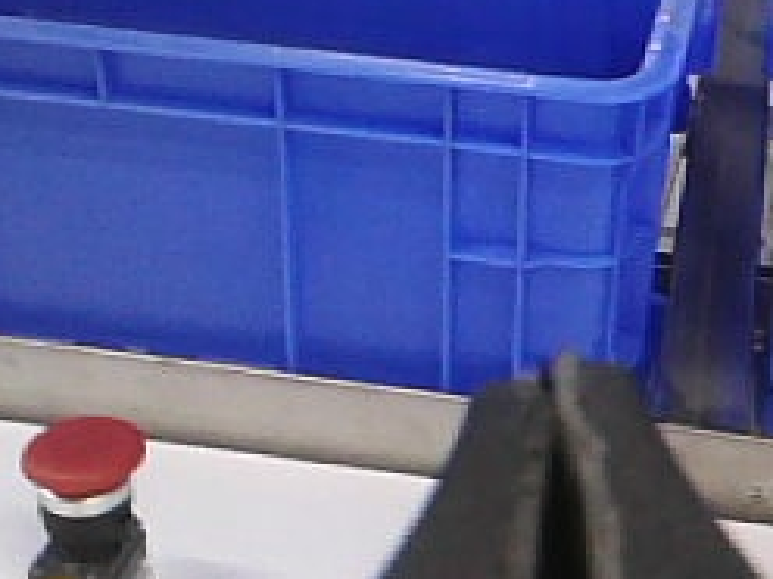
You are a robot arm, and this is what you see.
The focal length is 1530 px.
How wide does the red-capped push button measure, in millimeters? A rough figure will do. Tell me briefly. Around 37mm across.
